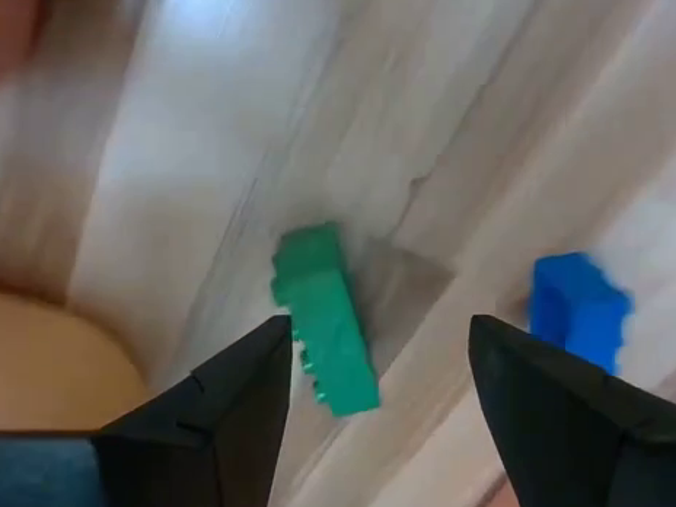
[request] Not the pixel distance, the real one: how far is the point at <283, 452> from the blue block near <577, 308>? In cm, please. Roughly is fine.
[reply] 15 cm
[request] Which of the two, the blue block near <577, 308> or the point at <424, 309>, is further from the camera?
[reply] Looks like the point at <424, 309>.
[request] the depth at the green block near <324, 338>? In cm, please. Roughly is fine.
[reply] Estimated at 15 cm.
